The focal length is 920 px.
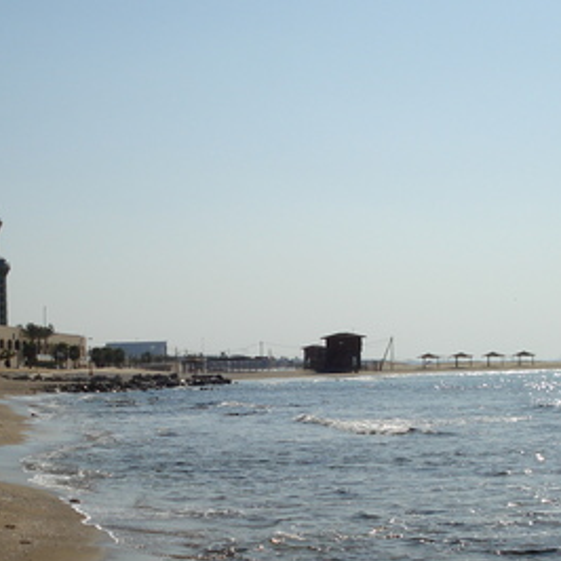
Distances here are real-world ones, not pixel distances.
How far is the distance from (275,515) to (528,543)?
179 inches

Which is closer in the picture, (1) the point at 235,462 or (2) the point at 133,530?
(2) the point at 133,530

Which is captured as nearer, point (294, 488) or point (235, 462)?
point (294, 488)

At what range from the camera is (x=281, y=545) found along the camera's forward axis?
44.0 ft

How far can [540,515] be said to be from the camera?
16.8m

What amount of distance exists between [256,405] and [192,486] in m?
49.8

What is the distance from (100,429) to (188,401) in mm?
36178

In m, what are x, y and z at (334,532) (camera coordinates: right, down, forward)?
(0.87, 4.03, 14.49)

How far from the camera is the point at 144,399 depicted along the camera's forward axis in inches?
3084

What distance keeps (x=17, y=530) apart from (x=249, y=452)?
16.7 m

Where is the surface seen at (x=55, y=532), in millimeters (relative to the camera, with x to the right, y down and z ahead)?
(-3527, 3953, 13934)

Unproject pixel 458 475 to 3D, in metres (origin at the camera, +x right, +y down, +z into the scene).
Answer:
(4.49, 4.94, 23.26)

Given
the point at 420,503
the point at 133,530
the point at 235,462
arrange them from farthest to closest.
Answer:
the point at 235,462 → the point at 420,503 → the point at 133,530

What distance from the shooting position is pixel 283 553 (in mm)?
12825

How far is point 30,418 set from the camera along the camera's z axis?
47.2 meters

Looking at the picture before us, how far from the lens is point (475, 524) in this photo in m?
15.7

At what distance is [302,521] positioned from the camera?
15615mm

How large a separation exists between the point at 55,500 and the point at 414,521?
696 cm

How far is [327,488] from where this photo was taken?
20406 mm

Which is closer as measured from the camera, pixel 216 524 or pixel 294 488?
pixel 216 524

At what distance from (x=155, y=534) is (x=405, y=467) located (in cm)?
1224

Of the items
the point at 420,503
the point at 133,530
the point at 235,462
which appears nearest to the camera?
the point at 133,530

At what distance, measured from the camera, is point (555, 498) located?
755 inches
